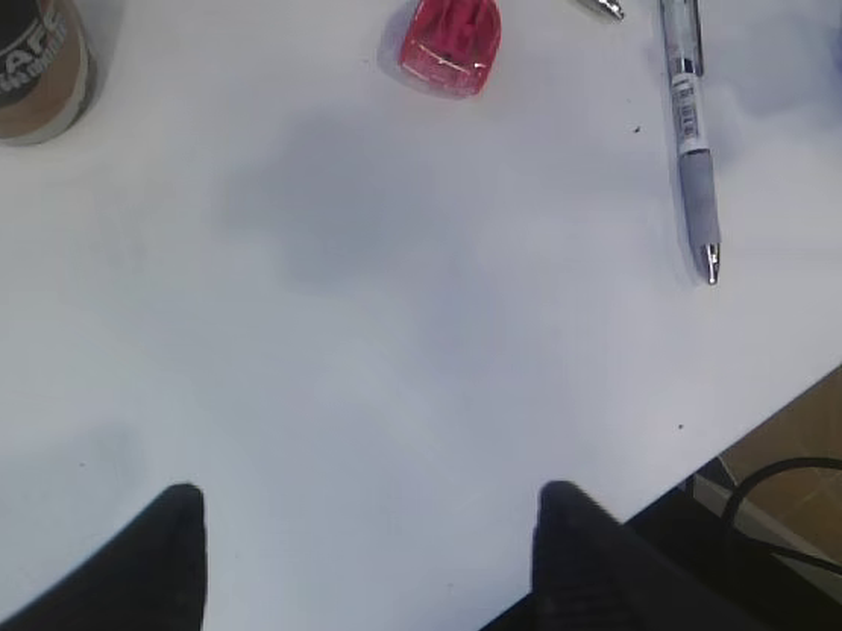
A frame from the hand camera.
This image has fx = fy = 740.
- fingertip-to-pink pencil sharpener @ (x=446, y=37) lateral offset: 1.2 in to the right
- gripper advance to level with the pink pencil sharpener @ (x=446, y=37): 8.7 in
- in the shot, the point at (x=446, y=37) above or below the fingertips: above
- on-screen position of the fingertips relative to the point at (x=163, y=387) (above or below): below
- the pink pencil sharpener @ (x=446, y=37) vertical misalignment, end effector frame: 3.1 in up
